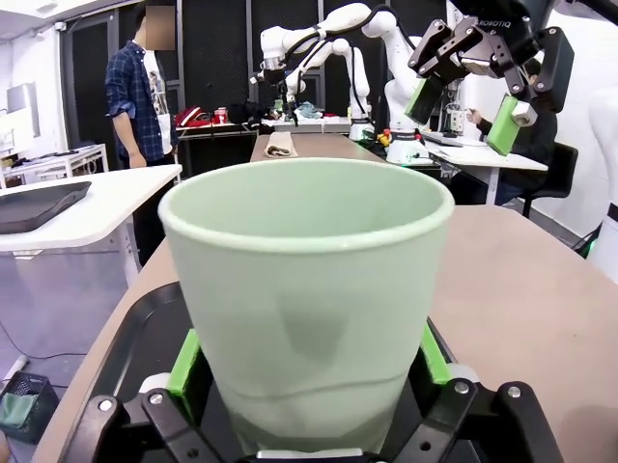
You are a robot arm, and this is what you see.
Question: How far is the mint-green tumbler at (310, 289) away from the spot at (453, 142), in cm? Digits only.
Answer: 216.4

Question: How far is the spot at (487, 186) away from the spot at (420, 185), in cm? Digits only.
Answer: 183.8

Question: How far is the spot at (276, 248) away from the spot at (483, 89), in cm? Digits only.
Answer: 410.5

